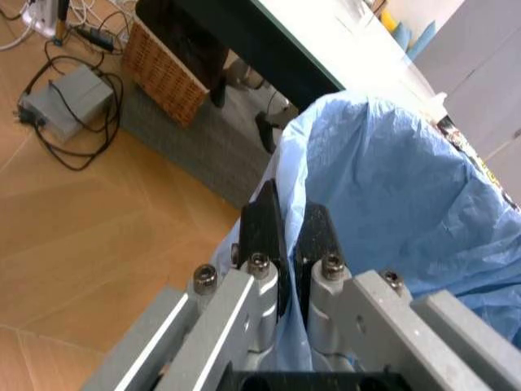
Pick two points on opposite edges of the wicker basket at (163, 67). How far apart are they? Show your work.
Real size: about 16.9 cm
Edges: (142, 88), (175, 56)
Apparent size = sqrt((175 - 142)^2 + (88 - 56)^2) = 46 px
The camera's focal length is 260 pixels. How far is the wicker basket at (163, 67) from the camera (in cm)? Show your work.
Depth = focal length * real size / apparent size = 260 * 16.9 / 46 = 95.5 cm
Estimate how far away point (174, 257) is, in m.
0.899
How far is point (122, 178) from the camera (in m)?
0.910
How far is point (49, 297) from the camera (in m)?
0.650
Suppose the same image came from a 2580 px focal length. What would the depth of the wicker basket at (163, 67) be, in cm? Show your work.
Depth = focal length * real size / apparent size = 2580 * 16.9 / 46 = 947.9 cm
